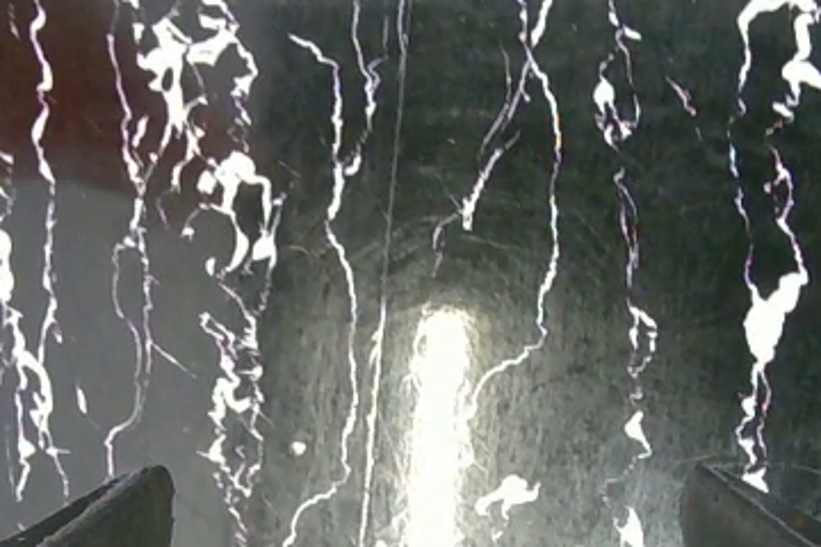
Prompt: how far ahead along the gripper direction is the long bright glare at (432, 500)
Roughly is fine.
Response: 9 cm or so.

